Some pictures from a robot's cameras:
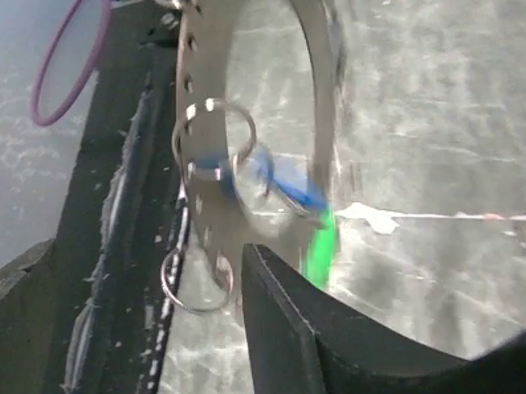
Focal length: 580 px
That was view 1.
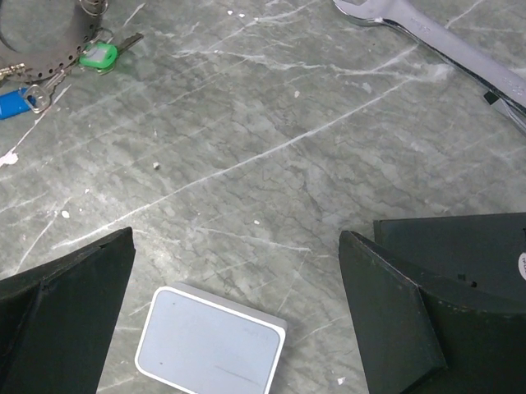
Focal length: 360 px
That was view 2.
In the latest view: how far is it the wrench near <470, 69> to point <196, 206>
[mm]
234
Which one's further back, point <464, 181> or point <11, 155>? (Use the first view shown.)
point <11, 155>
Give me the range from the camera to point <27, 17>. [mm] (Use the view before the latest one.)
563
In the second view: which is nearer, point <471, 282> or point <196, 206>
point <471, 282>
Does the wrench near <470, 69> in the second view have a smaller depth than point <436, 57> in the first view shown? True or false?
true
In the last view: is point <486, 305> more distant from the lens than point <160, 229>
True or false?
false
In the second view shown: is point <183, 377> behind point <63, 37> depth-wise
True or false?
false
